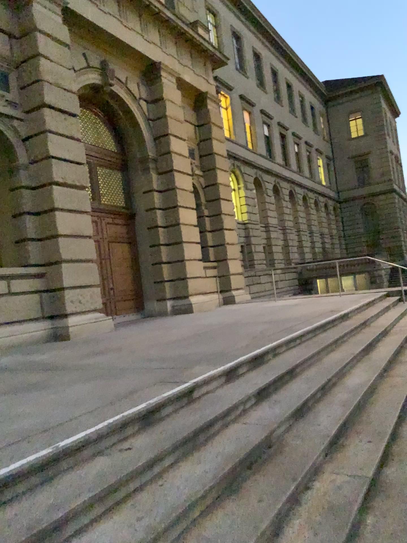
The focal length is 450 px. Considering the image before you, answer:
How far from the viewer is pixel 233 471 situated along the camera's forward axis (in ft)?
8.80

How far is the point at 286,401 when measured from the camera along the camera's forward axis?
3.69 m

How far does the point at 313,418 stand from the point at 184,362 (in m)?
1.30

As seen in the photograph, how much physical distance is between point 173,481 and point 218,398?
3.62 ft

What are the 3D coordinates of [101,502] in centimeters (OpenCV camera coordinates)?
(-47, 111, 212)

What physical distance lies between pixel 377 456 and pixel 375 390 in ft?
5.02

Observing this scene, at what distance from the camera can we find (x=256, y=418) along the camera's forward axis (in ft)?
10.8

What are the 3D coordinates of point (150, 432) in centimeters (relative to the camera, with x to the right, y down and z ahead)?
(-32, 102, 275)

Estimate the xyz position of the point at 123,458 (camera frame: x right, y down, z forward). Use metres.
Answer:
(-0.43, 1.04, 2.43)

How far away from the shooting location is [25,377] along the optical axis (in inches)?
171

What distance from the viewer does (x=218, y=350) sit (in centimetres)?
466

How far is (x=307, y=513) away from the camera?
2.44 meters

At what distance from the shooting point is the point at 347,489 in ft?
8.71

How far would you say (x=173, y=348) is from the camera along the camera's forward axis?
4965 mm

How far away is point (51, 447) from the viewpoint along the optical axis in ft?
7.57

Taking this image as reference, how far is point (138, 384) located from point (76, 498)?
5.29 ft
